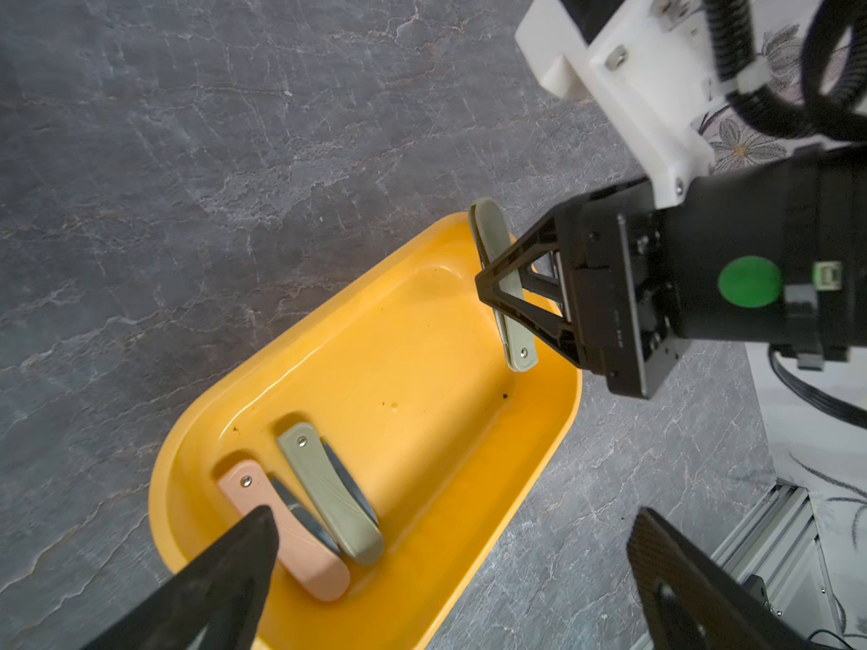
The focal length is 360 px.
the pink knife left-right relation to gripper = left
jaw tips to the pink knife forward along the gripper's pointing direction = 7 centimeters
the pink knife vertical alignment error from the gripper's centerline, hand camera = down by 12 centimeters
